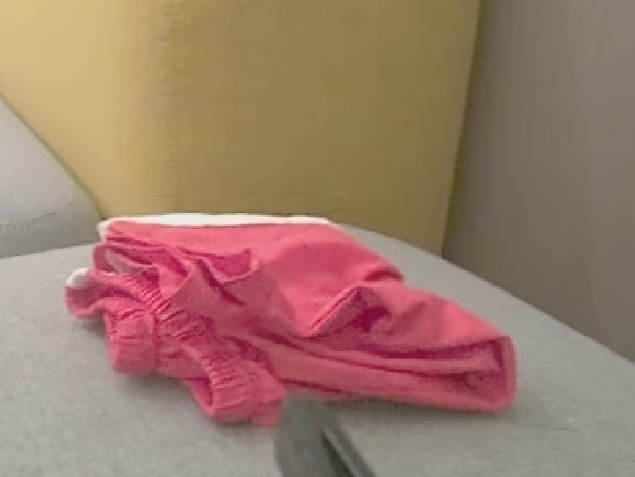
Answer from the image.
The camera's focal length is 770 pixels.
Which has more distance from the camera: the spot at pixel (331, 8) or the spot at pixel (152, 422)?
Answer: spot at pixel (331, 8)
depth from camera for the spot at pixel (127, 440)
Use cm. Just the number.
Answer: 28.9
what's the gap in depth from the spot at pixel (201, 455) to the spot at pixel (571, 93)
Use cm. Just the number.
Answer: 42.5
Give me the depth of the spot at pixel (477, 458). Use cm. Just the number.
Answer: 31.0
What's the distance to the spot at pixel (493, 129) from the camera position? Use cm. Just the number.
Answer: 77.9
